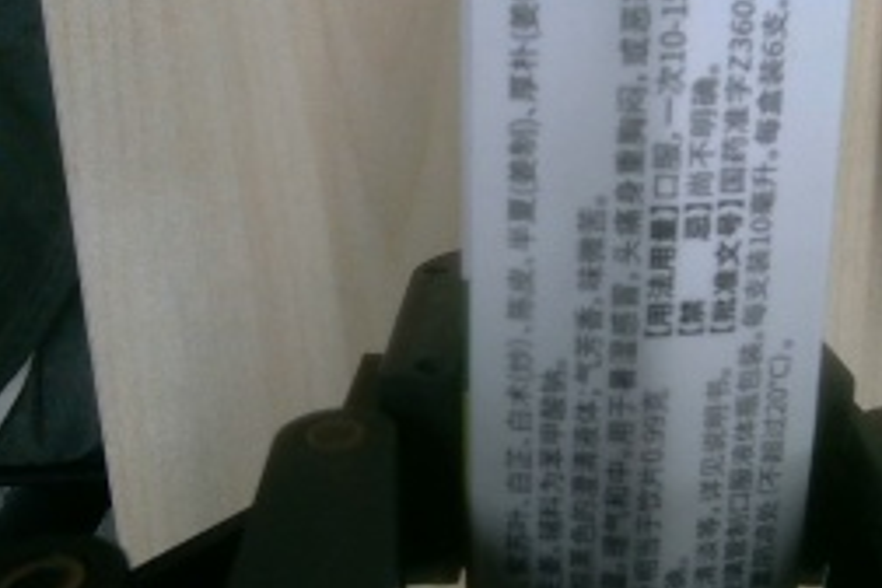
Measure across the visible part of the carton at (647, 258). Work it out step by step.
Actual size ≈ 3.2 cm
Edges: (463, 257), (827, 260)
Size in pixels = sqrt((827 - 463)^2 + (260 - 257)^2) = 364 px
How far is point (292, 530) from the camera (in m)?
0.060
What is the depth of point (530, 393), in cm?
6.6
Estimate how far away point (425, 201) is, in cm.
14.8
